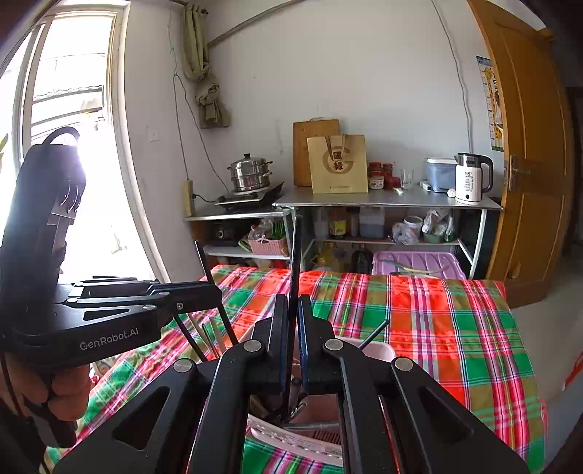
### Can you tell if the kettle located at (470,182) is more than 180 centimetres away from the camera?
Nope

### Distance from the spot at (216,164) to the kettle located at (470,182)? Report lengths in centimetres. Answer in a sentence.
The direct distance between the kettle located at (470,182) and the spot at (216,164) works out to 164.1 centimetres.

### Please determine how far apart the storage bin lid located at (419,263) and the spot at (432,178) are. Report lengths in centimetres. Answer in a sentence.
The storage bin lid located at (419,263) and the spot at (432,178) are 49.1 centimetres apart.

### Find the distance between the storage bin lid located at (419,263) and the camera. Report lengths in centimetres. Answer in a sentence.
The storage bin lid located at (419,263) has a depth from the camera of 112.4 centimetres.

